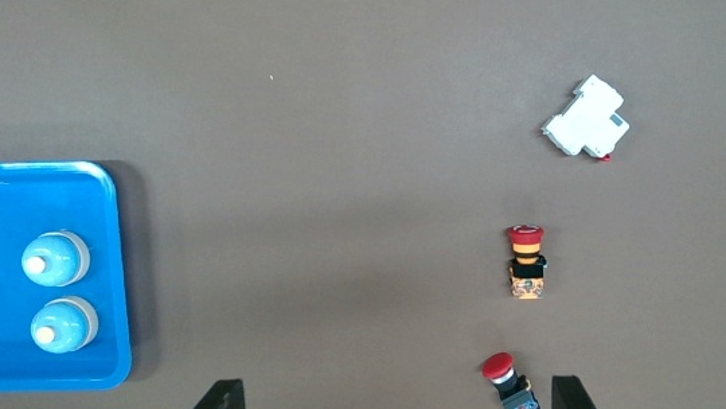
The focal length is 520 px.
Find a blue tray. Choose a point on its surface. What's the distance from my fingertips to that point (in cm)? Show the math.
Where the fingertips would meet: pixel (399, 386), depth ≈ 16.4 cm
Blue tray: pixel (55, 195), depth ≈ 60.0 cm
Forward = object depth − fingertip depth = 60.0 − 16.4 = 43.6 cm
Right of the fingertips ≈ -42.9 cm
Down from the fingertips ≈ -6.1 cm
Distance = √(forward² + right² + down²) = √(43.6² + (-42.9)² + (-6.1)²) = 61.5 cm
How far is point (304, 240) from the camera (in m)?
0.599
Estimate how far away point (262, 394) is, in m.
0.622
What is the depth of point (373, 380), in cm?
61.5
